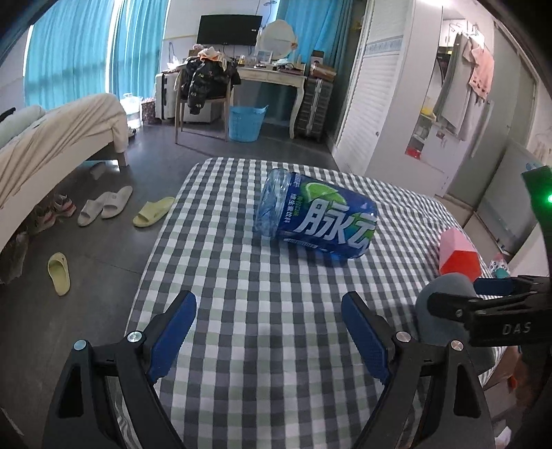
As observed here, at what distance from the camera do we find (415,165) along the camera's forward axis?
1039 mm

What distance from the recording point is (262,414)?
10.4cm

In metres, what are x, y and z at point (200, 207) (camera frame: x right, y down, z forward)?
(-0.079, -0.036, 0.241)

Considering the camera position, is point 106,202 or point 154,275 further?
point 106,202

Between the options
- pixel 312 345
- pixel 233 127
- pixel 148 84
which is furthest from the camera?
pixel 148 84

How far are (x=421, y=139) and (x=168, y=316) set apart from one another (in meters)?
1.408

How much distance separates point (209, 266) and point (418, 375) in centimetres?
17.5

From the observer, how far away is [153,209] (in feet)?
3.138

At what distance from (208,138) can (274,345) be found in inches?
79.45

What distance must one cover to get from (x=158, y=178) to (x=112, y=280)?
2.553ft

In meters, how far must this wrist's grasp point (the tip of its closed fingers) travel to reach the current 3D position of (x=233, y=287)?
0.054

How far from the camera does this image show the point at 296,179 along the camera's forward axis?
0.613 feet

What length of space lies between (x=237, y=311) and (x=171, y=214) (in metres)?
0.138

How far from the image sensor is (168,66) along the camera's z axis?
1.779m

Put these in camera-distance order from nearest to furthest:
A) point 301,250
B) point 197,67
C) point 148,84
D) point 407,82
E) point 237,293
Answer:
point 237,293 → point 301,250 → point 407,82 → point 197,67 → point 148,84

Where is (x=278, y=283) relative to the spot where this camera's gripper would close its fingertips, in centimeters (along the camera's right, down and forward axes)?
(1.0, 0.6, 5.6)

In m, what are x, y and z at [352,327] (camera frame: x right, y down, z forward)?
(0.042, 0.045, 0.094)

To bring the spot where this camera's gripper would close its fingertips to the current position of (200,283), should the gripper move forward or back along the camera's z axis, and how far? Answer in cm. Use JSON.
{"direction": "forward", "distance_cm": 4.1}

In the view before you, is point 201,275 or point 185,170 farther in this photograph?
point 185,170

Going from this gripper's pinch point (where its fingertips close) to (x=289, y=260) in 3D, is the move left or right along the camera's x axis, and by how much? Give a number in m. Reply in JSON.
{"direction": "right", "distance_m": 0.021}

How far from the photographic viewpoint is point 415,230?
11.54 inches

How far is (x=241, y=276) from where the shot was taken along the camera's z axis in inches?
7.27

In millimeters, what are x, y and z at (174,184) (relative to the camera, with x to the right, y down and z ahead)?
(-566, -319, 1174)

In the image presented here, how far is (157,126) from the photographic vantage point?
1.975 m

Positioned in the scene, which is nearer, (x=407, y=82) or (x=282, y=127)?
(x=407, y=82)

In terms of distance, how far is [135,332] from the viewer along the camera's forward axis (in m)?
0.069

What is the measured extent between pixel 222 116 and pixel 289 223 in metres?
2.624
